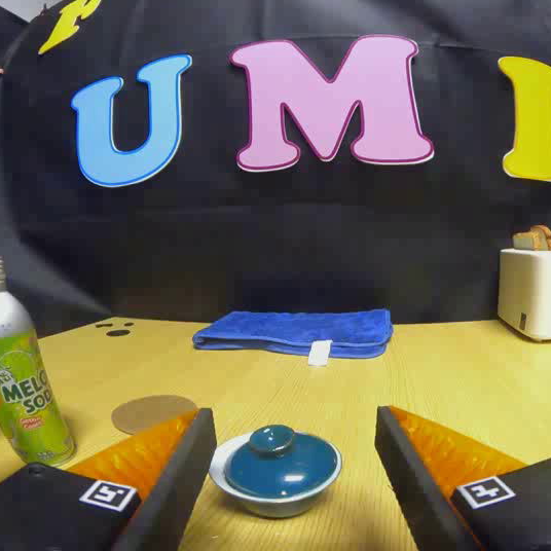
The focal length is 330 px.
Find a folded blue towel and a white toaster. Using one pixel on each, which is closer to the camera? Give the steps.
Folded blue towel: at (298, 332), depth ≈ 60.4 cm
White toaster: at (545, 292), depth ≈ 42.5 cm
Comparison: 42.5 < 60.4
Closer: white toaster
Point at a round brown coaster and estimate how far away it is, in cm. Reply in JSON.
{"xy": [152, 413], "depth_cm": 31.2}
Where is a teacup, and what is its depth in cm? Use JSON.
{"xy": [274, 472], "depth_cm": 14.8}
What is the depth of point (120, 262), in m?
0.737
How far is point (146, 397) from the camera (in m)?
0.358
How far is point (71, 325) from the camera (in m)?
0.776
